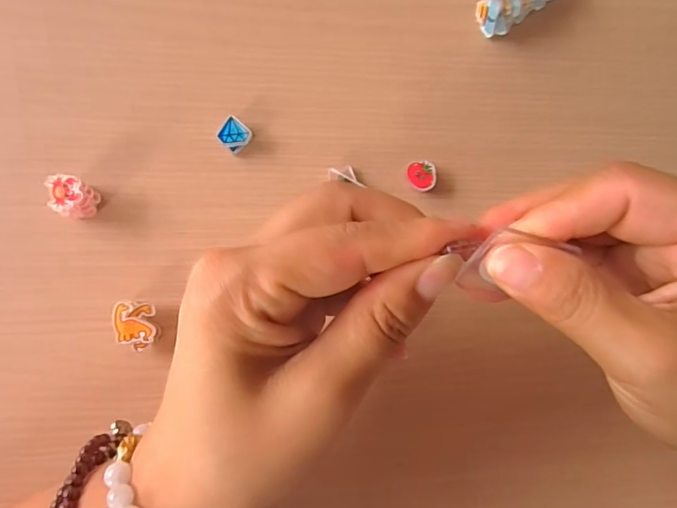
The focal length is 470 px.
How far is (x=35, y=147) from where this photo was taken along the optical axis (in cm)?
21.7

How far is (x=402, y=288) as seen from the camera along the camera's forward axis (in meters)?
0.138

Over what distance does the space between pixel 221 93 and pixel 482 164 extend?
0.127 m

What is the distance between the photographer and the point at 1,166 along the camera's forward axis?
215 millimetres

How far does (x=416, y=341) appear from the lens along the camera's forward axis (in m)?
0.227

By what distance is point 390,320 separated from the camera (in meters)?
0.137

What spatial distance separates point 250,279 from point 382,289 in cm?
3.8

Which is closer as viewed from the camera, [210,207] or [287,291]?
[287,291]

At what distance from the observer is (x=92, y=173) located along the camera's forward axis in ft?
0.711

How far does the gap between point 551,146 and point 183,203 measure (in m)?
0.176

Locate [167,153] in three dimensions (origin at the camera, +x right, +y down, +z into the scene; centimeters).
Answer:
(-7.7, -4.5, 21.9)

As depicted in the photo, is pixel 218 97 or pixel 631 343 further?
pixel 218 97

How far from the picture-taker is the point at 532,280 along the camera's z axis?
136 millimetres

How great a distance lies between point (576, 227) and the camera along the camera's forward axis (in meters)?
0.134

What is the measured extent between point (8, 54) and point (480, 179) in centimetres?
22.1

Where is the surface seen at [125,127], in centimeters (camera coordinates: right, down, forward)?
(-9.5, -5.7, 22.0)

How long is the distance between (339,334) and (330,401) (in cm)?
1.9

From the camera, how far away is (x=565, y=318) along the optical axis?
134 mm

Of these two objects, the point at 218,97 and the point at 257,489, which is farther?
the point at 218,97

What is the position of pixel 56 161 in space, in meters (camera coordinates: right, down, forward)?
(-0.123, -0.041, 0.217)

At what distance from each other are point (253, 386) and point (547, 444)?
0.550 feet
